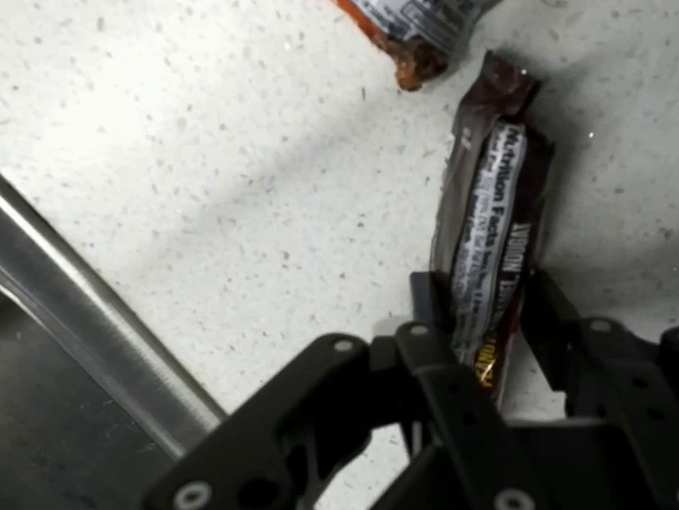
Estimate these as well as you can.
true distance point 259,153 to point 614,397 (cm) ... 12.8
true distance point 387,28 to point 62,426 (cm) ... 48.4
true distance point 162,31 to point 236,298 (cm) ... 9.5
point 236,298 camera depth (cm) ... 20.4
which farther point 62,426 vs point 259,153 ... point 62,426
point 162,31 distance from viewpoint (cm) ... 16.5
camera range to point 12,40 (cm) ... 18.0
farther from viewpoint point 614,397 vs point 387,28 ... point 387,28
